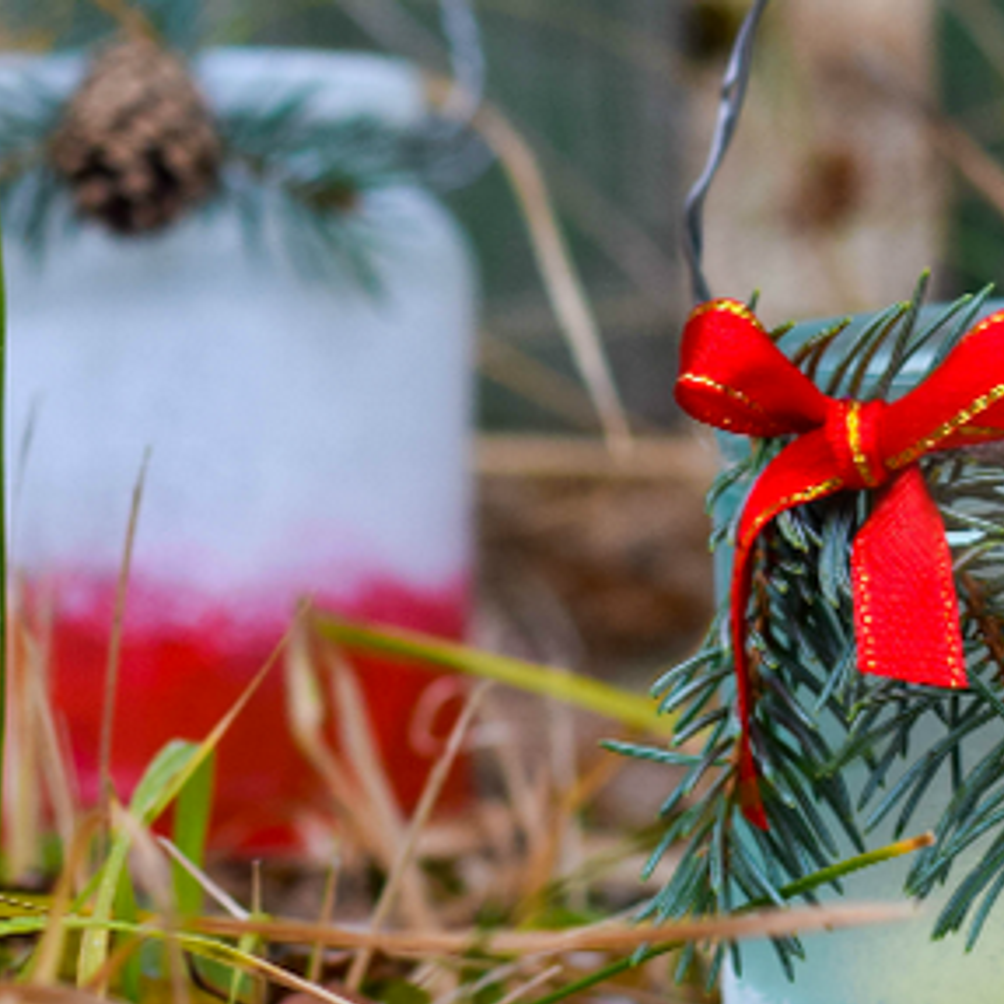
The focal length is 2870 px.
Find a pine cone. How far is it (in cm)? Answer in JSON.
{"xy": [138, 141], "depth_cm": 45.8}
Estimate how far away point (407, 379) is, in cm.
50.0
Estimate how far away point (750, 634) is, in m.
0.289
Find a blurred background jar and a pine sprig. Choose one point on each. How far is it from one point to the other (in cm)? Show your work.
Blurred background jar: at (166, 421), depth ~ 47.4 cm
Pine sprig: at (946, 753), depth ~ 28.7 cm
Difference in the image plane ~ 12.4 cm
Depth difference = 47.4 - 28.7 = 18.7 cm
Distance = sqrt(difference in the image plane**2 + depth difference**2) = sqrt(12.4**2 + 18.7**2) = 22.4 cm
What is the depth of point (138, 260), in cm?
47.2
